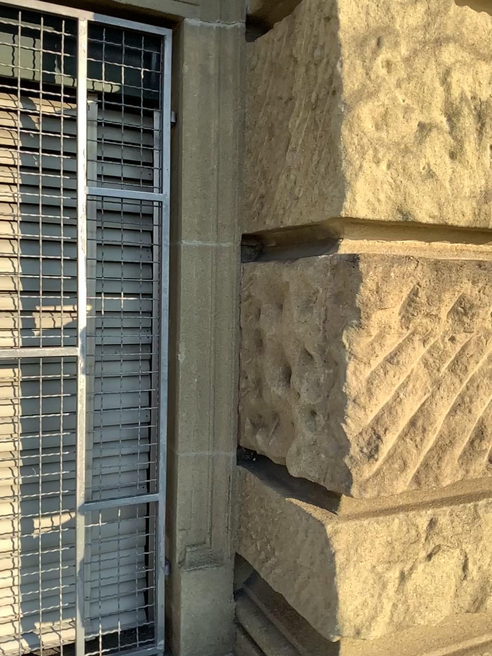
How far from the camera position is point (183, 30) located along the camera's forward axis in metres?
1.35

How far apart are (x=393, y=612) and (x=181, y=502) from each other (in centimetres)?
57

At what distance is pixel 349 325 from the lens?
3.46ft

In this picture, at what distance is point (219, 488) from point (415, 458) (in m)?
0.53

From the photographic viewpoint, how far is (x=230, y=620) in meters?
1.44

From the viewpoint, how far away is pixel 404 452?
109cm

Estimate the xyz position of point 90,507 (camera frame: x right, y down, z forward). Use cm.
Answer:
(-39, 45, 148)

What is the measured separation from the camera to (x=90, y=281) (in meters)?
1.36

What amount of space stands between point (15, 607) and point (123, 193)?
103 cm

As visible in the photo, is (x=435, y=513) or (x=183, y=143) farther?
(x=183, y=143)

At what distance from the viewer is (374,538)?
3.60ft

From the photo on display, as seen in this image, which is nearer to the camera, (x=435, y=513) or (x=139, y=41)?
(x=435, y=513)

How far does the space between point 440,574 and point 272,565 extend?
1.20ft

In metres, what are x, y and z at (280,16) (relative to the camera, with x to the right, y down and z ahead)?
(0.08, -0.69, 1.28)

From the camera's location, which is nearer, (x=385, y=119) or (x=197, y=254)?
(x=385, y=119)

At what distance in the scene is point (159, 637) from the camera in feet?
4.81

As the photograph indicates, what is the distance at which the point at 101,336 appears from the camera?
1.42 meters

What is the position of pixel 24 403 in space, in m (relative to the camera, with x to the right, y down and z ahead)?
(-0.52, 0.18, 1.38)

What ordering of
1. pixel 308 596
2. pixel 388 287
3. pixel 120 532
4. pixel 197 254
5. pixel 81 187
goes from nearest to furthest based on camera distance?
pixel 388 287 → pixel 308 596 → pixel 81 187 → pixel 197 254 → pixel 120 532

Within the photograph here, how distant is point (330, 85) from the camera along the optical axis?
1052mm

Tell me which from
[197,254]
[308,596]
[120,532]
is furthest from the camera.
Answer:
[120,532]

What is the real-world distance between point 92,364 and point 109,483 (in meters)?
0.32

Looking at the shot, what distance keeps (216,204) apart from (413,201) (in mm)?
497
